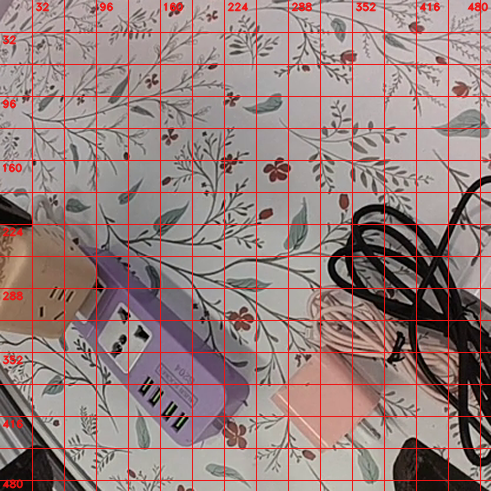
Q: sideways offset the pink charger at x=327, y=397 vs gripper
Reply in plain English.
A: Roughly 54 millimetres to the right for the pink charger at x=327, y=397.
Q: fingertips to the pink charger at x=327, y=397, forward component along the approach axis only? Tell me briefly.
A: Something like 81 millimetres.
